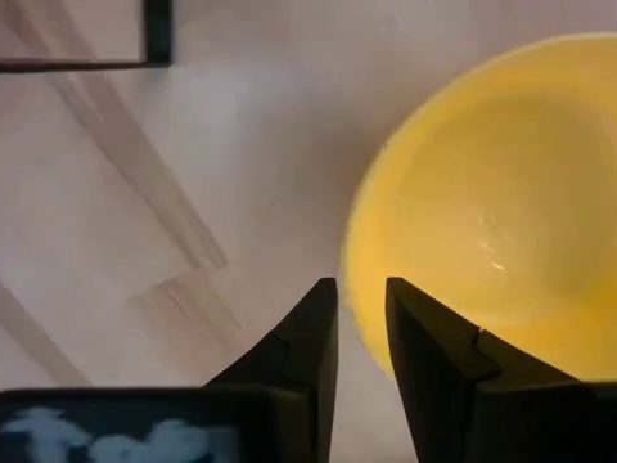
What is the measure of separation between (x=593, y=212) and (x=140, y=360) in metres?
0.21

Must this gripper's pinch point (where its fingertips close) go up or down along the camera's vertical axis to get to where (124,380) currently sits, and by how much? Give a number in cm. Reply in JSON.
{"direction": "down", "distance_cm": 5.4}

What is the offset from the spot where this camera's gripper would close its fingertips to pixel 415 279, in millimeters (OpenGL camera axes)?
(26, -1, -58)

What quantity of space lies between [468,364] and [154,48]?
0.14 metres

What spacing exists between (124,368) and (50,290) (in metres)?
0.05

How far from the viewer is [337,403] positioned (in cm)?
19.8

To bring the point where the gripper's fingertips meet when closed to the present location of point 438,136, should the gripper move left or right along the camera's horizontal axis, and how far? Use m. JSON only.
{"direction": "right", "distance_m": 0.030}

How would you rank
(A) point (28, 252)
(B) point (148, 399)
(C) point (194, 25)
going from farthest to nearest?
(A) point (28, 252)
(C) point (194, 25)
(B) point (148, 399)

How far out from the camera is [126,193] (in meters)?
0.17

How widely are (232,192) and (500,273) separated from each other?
112 millimetres

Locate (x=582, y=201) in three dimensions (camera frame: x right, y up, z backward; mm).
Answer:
(104, 11, -152)

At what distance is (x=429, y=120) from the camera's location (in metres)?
0.14

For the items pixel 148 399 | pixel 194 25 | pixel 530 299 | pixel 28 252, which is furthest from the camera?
pixel 28 252

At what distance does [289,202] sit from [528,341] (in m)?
0.11

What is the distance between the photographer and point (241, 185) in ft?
0.54

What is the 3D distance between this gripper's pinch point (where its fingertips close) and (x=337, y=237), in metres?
0.06

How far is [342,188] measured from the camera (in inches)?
6.30

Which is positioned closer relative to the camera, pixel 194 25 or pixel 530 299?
pixel 194 25

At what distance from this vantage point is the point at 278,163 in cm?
16.0

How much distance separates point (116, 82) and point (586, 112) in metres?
0.17

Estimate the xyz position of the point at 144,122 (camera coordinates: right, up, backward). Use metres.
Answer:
(-0.061, 0.041, -0.160)

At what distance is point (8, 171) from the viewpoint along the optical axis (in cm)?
17.5

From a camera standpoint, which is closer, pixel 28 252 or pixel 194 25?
pixel 194 25

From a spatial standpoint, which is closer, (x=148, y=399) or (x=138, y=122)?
(x=148, y=399)

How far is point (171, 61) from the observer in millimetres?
151

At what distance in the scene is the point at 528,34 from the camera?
131 mm

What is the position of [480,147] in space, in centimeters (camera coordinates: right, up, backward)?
(6.3, 3.1, -15.0)
